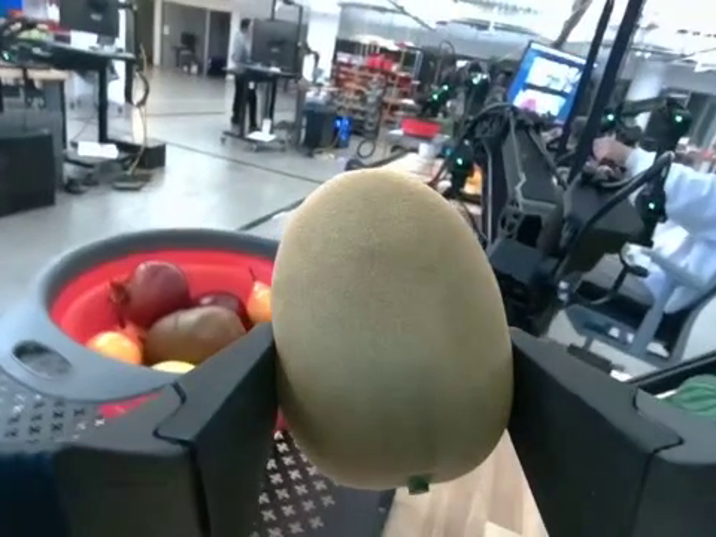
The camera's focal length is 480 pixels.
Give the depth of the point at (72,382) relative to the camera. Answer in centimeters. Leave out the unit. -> 20.3
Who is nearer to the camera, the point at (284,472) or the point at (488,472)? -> point at (284,472)
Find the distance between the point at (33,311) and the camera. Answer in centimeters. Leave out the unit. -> 23.9
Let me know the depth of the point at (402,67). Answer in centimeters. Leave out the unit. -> 517.7
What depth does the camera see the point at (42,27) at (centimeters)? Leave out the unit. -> 353.3
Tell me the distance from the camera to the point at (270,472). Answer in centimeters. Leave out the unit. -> 28.0
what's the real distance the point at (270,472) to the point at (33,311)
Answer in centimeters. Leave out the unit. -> 15.5
